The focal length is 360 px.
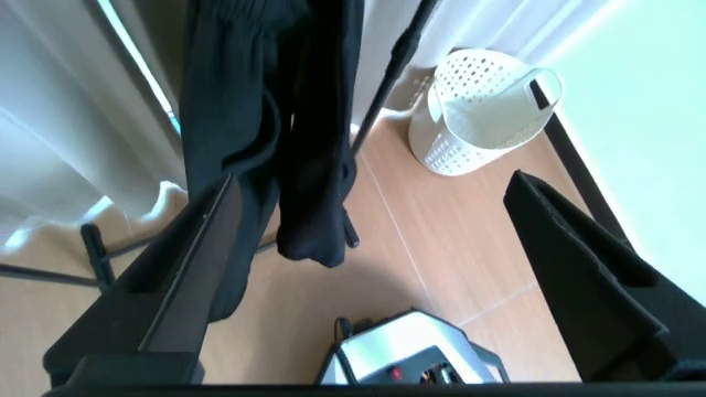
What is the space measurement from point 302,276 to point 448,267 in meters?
0.539

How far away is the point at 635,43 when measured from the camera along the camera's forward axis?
116.7 centimetres

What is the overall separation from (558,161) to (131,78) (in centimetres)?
159.0

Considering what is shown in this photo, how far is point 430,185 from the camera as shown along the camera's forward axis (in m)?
1.423

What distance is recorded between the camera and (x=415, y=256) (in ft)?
4.356

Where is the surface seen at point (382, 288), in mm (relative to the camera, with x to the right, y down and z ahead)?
(113, 318, 1272)

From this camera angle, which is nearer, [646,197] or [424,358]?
[424,358]

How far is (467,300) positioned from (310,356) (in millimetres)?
591

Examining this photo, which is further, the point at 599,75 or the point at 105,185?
the point at 599,75

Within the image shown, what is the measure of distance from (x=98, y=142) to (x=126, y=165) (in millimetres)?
172

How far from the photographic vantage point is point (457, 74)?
131.3 centimetres

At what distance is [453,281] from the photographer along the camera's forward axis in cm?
132.1

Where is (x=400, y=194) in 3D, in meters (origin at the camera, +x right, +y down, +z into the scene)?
(0.196, -0.016, 1.390)

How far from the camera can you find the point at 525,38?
3.931ft

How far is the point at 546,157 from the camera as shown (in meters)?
1.548

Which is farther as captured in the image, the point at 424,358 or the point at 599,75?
the point at 599,75

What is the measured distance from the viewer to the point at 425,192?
141.0 centimetres

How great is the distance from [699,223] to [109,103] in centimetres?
170.4

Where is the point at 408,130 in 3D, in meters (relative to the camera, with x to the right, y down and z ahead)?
(0.237, -0.277, 1.460)

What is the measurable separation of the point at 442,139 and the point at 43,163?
1061 millimetres

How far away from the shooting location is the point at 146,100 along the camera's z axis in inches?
28.33
